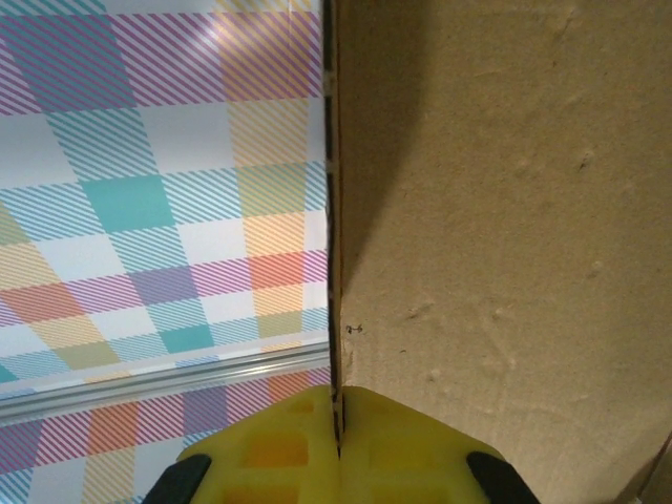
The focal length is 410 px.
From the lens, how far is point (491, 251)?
0.105m

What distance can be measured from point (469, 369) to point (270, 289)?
23.94 inches

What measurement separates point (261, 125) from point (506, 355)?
1.324ft

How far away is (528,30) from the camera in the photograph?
8.3 centimetres

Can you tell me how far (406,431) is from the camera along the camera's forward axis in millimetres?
72

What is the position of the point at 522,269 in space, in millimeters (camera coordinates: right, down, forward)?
(51, 4, 109)

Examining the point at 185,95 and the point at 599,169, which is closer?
the point at 599,169

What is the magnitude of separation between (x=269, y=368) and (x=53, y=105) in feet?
2.118

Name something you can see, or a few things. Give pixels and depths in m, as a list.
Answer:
- paper box [504,210]: 0.100 m

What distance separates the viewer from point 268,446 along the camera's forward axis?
72 mm

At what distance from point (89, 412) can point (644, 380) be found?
93.5 cm

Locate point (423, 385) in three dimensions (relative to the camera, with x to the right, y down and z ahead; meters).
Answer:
(0.027, 0.039, 0.120)

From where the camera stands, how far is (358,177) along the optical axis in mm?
90

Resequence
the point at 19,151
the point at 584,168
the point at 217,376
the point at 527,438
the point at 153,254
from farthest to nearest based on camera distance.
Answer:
the point at 217,376 → the point at 153,254 → the point at 19,151 → the point at 527,438 → the point at 584,168

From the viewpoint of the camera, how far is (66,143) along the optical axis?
0.428 metres

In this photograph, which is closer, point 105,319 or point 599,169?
point 599,169

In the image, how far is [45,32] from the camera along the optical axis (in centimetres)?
34.8

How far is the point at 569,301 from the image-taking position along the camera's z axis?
11.8cm
